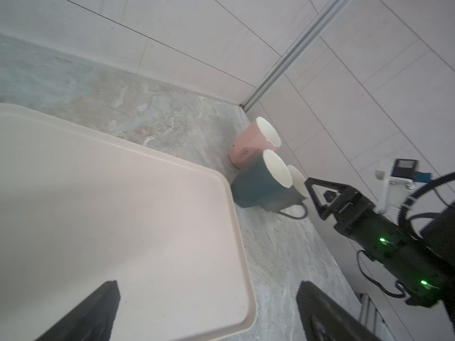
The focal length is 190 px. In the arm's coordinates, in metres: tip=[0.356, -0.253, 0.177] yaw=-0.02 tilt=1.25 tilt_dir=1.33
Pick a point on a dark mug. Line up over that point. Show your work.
Dark mug: pixel (265, 176)
Where the gripper would land: (115, 327)
Offset right in the image ≈ 0.179 m
Offset up in the image ≈ 0.213 m
Image right, in the arm's axes = (cos(yaw), sin(yaw)) = (cos(-0.02), sin(-0.02)) = (1.000, -0.020)
Image up, in the arm's axes = (-sin(yaw), cos(yaw)) = (0.020, 1.000)
Move = offset right × image right + offset up × image up = 0.179 × (1.000, -0.020) + 0.213 × (0.020, 1.000) = (0.183, 0.209) m
New position = tip + move = (0.356, -0.253) + (0.183, 0.209) = (0.539, -0.044) m
Distance to move = √(0.183² + 0.209²) = 0.278 m
Lined up before the move (within 0.02 m)? 0.278 ≥ 0.02, so no
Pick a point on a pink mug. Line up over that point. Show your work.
Pink mug: pixel (260, 137)
Where the gripper would land: (115, 327)
Offset right in the image ≈ 0.184 m
Offset up in the image ≈ 0.317 m
Image right, in the arm's axes = (cos(yaw), sin(yaw)) = (cos(-0.02), sin(-0.02)) = (1.000, -0.020)
Image up, in the arm's axes = (-sin(yaw), cos(yaw)) = (0.020, 1.000)
Move = offset right × image right + offset up × image up = 0.184 × (1.000, -0.020) + 0.317 × (0.020, 1.000) = (0.190, 0.313) m
New position = tip + move = (0.356, -0.253) + (0.190, 0.313) = (0.546, 0.060) m
Distance to move = √(0.190² + 0.313²) = 0.366 m
Lined up before the move (within 0.02 m)? 0.366 ≥ 0.02, so no
